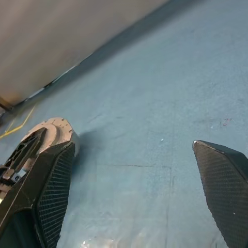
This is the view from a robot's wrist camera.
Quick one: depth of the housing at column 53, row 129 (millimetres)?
The housing at column 53, row 129 sits about 295mm away.
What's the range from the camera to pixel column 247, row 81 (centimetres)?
Maybe 20.7cm.
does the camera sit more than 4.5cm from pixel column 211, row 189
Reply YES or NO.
YES
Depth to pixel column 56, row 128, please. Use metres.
Close to 0.295m.
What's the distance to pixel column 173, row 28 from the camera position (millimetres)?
Pixel column 173, row 28 sits about 392mm away.
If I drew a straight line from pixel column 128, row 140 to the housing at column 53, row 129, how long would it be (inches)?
I'd say 4.5in.
